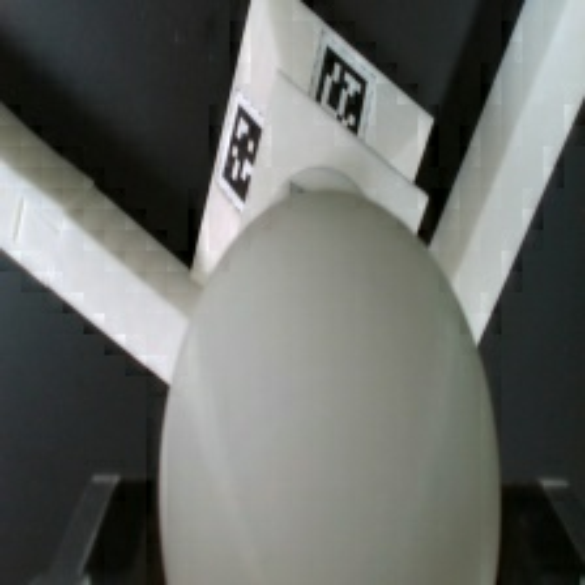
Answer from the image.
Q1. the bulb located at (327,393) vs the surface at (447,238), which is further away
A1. the surface at (447,238)

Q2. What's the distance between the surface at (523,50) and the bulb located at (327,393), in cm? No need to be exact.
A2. 15 centimetres

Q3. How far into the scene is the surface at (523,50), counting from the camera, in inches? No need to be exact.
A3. 7 inches

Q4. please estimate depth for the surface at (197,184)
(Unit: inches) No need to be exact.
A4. 8 inches

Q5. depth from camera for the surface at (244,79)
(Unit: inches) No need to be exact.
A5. 7 inches

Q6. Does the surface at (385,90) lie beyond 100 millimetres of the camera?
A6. yes

